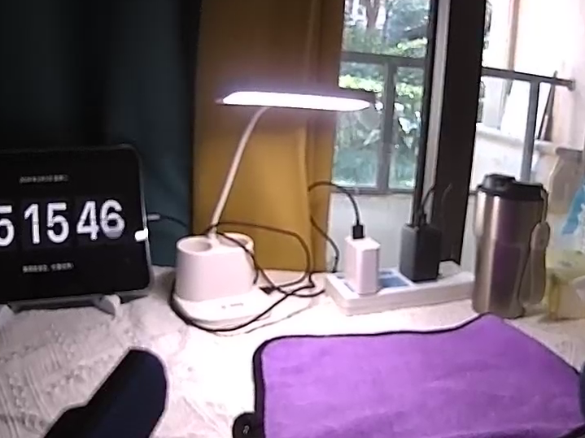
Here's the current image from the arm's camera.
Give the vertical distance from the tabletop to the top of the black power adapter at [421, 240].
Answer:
It reaches 8.7 centimeters.
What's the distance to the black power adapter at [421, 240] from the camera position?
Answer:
That's 59.8 centimeters.
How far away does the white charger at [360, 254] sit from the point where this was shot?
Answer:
Approximately 55.3 centimeters.
